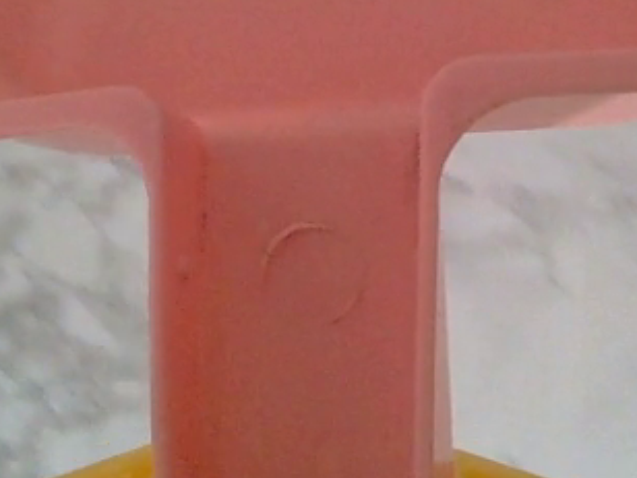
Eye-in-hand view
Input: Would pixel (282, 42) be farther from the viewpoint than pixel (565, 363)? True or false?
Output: false
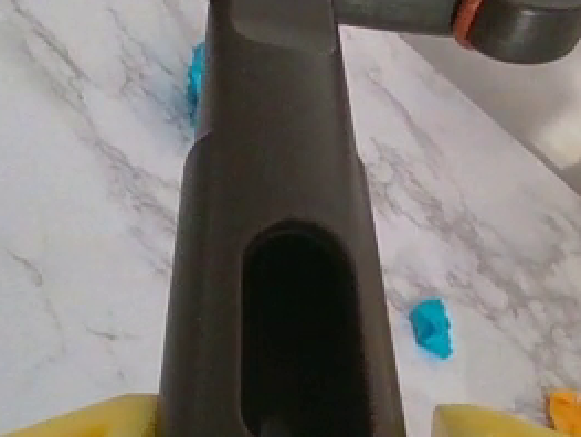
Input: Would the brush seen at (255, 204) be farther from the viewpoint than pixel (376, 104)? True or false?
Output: false
